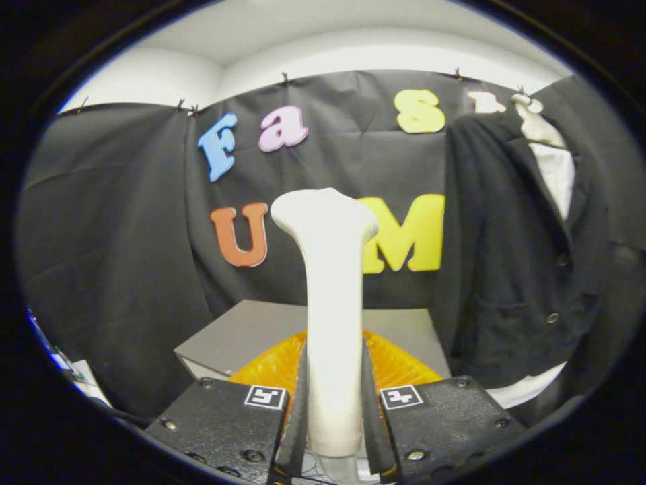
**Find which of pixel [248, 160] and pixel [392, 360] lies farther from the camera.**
Pixel [248, 160], by depth.

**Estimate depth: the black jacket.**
Depth: 230 mm.

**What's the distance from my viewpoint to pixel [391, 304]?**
Maybe 794 mm.

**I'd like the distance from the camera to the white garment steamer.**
About 112 mm from the camera.

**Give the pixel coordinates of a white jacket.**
No white jacket in view, so I can't say.

